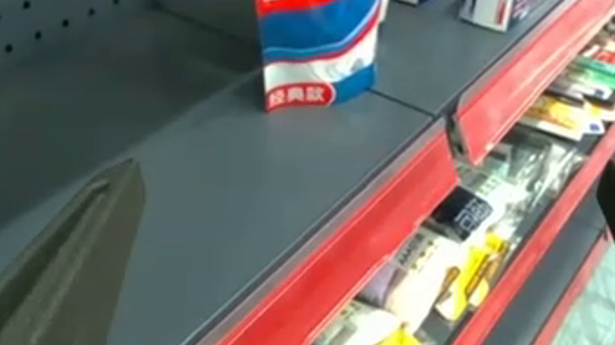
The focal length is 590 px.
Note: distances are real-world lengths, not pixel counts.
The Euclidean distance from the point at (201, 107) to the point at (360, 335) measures 15.7 inches.
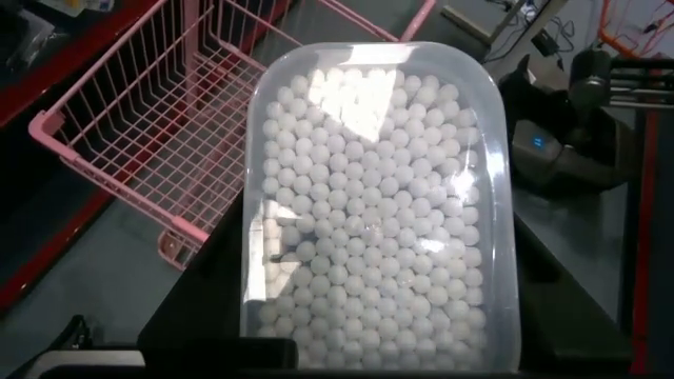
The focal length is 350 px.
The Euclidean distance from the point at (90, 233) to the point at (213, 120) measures 21.3 inches.
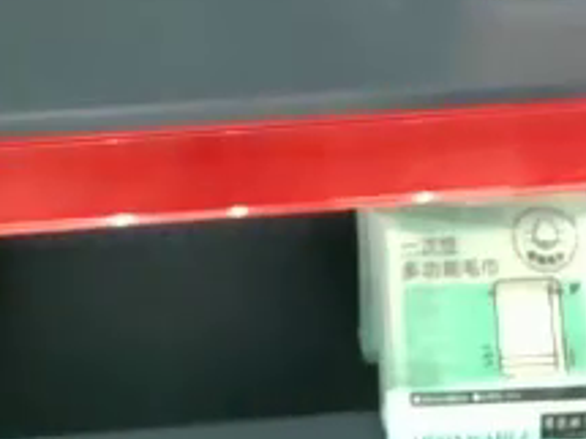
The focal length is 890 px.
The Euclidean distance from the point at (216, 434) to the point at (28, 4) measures 16.1 inches.
